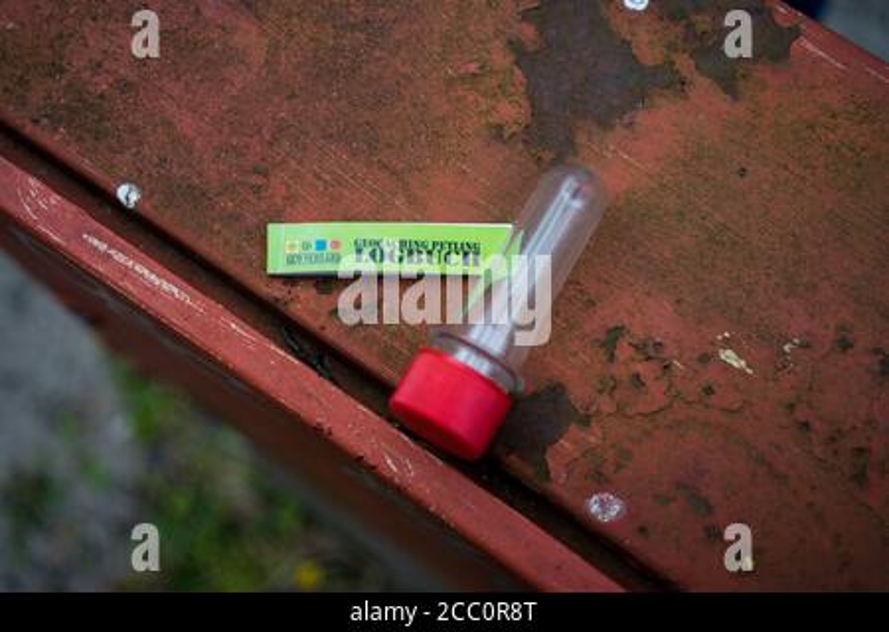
the red plastic cap at (449, 403) broader than 1.5 centimetres
yes
Estimate the physical length of the geocache container at (494, 340) from the picture. Don't use digits.
ten centimetres
What's the camera depth reading for the geocache container at (494, 340)? Don't use digits.
forty-three centimetres
